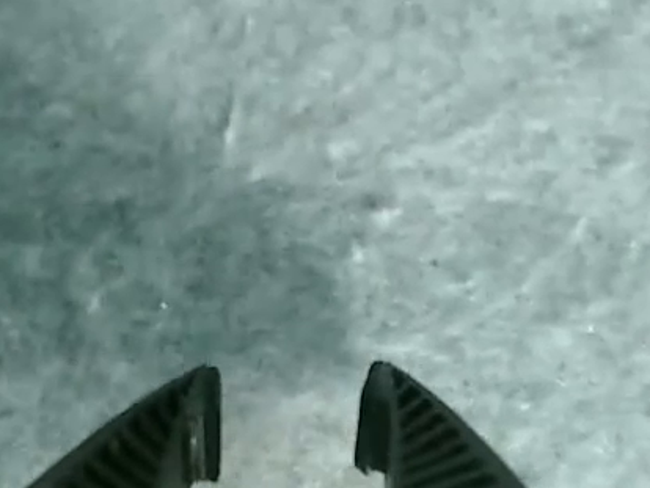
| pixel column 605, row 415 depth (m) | 0.147 |
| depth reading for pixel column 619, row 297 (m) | 0.147 |
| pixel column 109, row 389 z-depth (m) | 0.139 |
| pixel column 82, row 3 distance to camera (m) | 0.138 |
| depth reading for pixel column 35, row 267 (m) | 0.138 |
